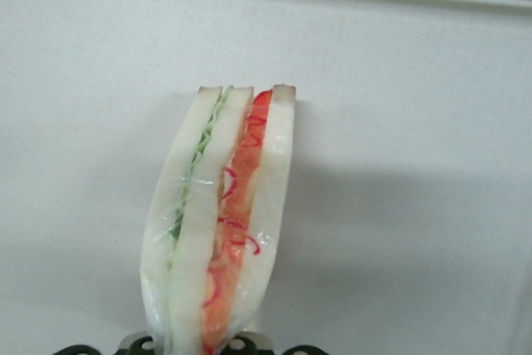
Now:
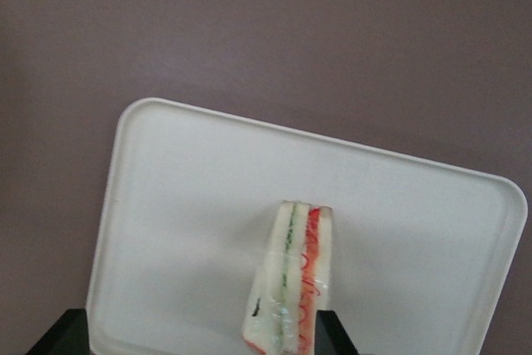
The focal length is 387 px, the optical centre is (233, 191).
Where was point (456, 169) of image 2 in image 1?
[503, 8]
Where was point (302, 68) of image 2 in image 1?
out of view
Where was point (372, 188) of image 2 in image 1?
[354, 64]
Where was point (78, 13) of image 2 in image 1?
out of view
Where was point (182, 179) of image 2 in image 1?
[34, 91]
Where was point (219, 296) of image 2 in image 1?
[129, 276]
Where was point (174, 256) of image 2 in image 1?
[48, 220]
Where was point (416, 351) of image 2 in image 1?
[450, 326]
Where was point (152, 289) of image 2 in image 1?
[26, 276]
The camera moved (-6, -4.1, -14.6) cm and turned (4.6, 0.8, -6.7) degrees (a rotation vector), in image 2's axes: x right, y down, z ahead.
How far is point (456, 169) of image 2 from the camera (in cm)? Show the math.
In image 1: (503, 8)
Lens distortion: small
Without the rotation = (503, 8) rotated by (-4.6, -0.8, 6.7) degrees = (504, 77)
Shift in y = 77 - 169 = -92 px
Pixels from centre = 77 - 191 = -114 px
Depth = (focal length * move down - pixels from centre * move ahead) / shift = (387 * (-4.1) - (-114) * (-14.6)) / (-92) = (-1586.7 - 1664.4) / (-92) = -3251.1 / (-92) = 35.3 cm
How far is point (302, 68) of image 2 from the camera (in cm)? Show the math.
In image 1: out of view, so can't triangulate
Depth by eye ~ 34.5 cm
